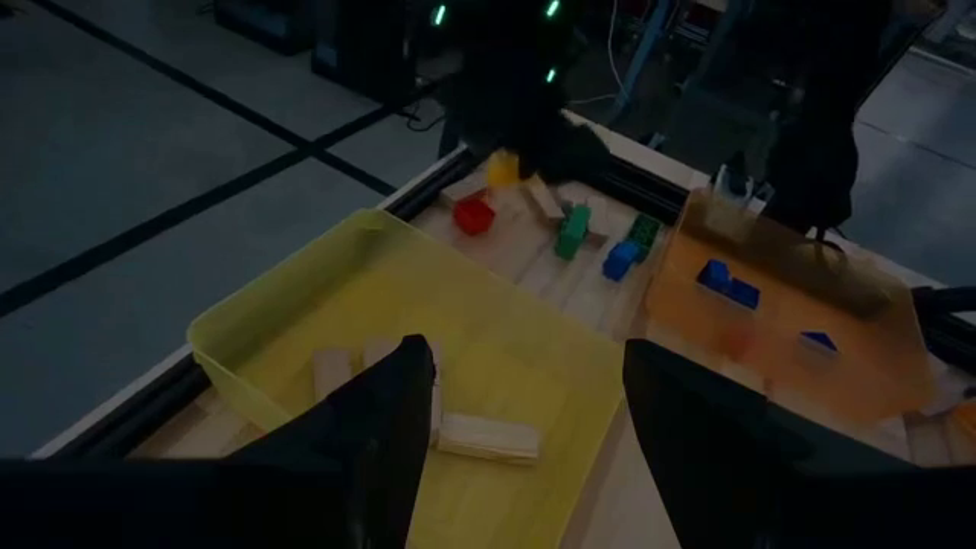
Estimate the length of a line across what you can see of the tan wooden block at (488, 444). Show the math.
Physical size ≈ 2.5 cm
Edges: (486, 458), (492, 422)
Apparent size = sqrt((492 - 486)^2 + (458 - 422)^2) = 36 px
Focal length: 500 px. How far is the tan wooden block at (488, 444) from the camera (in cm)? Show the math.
Distance from the camera = focal length * physical size / apparent size = 500 * 2.5 / 36 = 34.7 cm
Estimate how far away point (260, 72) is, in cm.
238.0
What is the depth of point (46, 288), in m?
1.31
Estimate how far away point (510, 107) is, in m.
0.41
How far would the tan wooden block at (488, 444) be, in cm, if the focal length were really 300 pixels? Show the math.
Distance from the camera = focal length * physical size / apparent size = 300 * 2.5 / 36 = 20.8 cm
